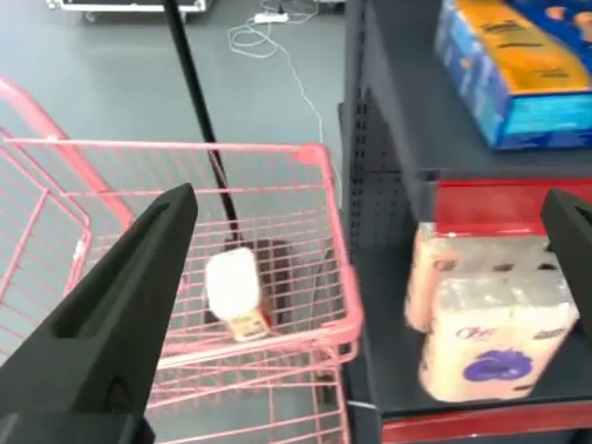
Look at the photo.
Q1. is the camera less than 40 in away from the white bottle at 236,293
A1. Yes.

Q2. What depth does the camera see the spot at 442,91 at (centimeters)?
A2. 33.5 cm.

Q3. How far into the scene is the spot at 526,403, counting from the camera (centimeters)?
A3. 54.6 cm.

